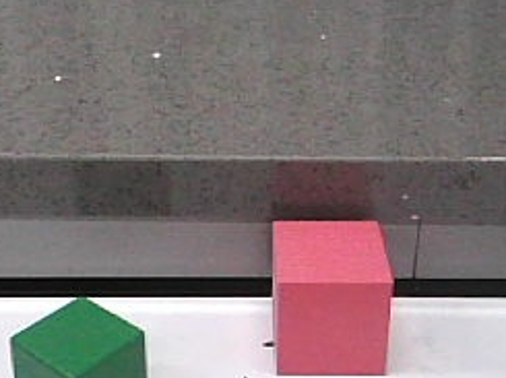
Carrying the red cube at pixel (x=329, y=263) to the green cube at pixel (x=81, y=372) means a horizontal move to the left in the frame.
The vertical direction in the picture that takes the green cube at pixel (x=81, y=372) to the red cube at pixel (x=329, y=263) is up.
